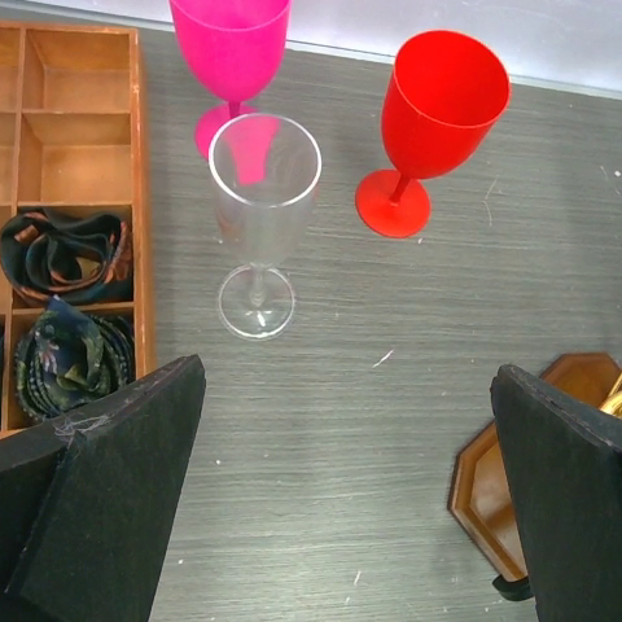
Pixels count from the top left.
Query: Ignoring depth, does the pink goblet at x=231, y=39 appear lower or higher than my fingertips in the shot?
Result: higher
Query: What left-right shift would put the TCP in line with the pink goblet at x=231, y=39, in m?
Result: left: 0.078 m
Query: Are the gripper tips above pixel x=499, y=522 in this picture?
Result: yes
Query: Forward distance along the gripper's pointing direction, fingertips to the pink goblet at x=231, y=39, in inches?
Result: 10.2 in
